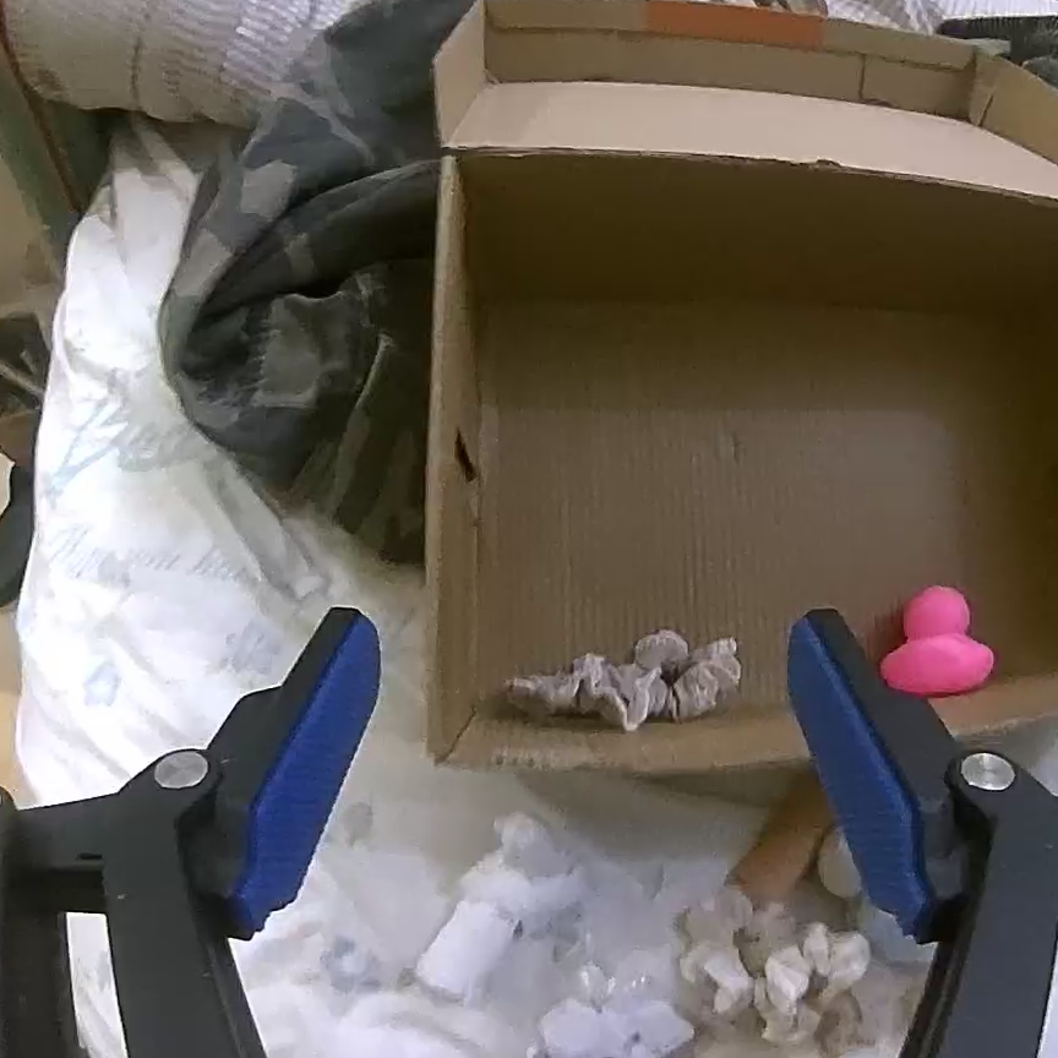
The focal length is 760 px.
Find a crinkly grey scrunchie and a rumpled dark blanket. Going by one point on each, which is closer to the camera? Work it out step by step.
Crinkly grey scrunchie: pixel (630, 680), depth ~ 23.9 cm
Rumpled dark blanket: pixel (299, 321), depth ~ 30.3 cm
Depths: 23.9 < 30.3
Closer: crinkly grey scrunchie
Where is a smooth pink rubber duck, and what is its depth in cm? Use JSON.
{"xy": [936, 649], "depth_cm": 25.2}
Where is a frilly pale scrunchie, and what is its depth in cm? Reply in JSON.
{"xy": [764, 947], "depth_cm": 21.1}
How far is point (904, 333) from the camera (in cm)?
33.7
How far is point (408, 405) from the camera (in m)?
0.294
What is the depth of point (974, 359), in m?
0.335
